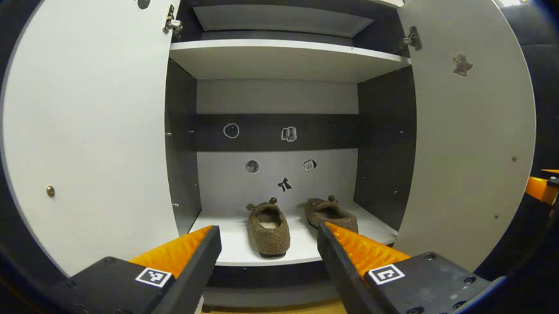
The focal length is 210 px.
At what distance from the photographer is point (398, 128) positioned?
16.84 inches

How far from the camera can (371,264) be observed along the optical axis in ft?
0.302

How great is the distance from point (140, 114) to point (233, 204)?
453 mm

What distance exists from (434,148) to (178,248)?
0.417 m

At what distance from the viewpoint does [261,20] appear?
44.7 centimetres

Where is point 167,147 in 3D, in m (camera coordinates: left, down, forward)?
(0.207, -0.014, 0.343)

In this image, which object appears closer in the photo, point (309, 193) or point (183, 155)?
point (183, 155)

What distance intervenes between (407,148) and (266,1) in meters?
0.499

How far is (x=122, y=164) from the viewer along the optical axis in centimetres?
17.7

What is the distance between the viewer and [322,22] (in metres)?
0.453

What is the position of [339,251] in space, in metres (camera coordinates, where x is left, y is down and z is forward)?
(-0.037, 0.067, 0.112)

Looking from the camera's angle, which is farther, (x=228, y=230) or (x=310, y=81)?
(x=310, y=81)

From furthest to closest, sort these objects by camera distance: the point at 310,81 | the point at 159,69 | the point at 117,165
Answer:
the point at 310,81 > the point at 159,69 > the point at 117,165

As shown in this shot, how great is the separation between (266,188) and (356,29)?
0.623 meters

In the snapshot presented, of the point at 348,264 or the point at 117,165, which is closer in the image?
the point at 348,264

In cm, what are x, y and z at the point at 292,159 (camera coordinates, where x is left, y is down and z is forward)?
(-4.0, 0.8, 61.4)

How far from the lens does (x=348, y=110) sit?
24.51 inches

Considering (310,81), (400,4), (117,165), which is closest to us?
(117,165)

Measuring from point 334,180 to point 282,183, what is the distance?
171 millimetres

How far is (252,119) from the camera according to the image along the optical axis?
576 mm

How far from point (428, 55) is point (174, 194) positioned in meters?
0.604

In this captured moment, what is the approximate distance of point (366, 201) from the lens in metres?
0.576

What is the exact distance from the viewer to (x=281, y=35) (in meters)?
0.530
